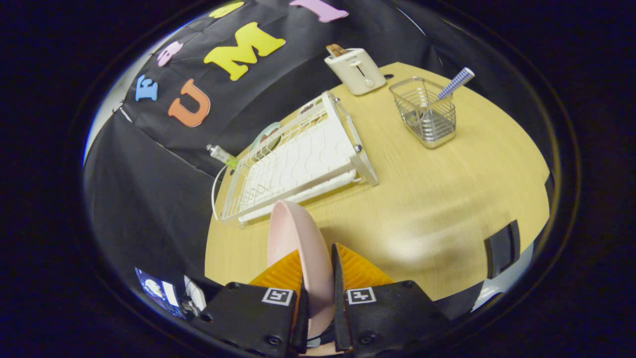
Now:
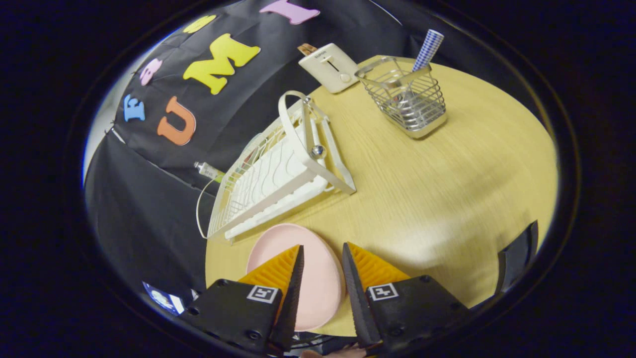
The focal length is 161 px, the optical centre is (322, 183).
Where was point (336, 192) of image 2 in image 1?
[361, 183]
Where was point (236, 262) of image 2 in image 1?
[248, 247]
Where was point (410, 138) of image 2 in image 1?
[423, 146]
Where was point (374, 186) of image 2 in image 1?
[393, 182]
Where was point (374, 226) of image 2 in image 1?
[392, 213]
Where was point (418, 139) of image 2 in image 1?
[430, 149]
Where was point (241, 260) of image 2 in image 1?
[255, 245]
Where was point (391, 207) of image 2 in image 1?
[406, 199]
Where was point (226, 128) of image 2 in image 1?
[241, 114]
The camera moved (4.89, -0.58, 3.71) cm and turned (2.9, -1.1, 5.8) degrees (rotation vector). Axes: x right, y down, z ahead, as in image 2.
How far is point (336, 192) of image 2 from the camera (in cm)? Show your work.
Match in image 1: (361, 183)
Lens distortion: small
Without the rotation = (361, 183) rotated by (-2.9, 1.1, -5.8) degrees = (365, 187)
Shift in x = 365 - 336 = 29 px
Pixels from centre = 365 - 322 = 43 px
Depth = (focal length * move right - pixels from centre * move ahead) / shift = (161 * 4.89 - 43 * 3.71) / 29 = (787.29 - 159.53) / 29 = 627.76 / 29 = 21.6 cm
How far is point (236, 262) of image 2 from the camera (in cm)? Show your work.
Match in image 1: (248, 247)
Lens distortion: too large to triangulate
Depth by eye ≈ 30.6 cm
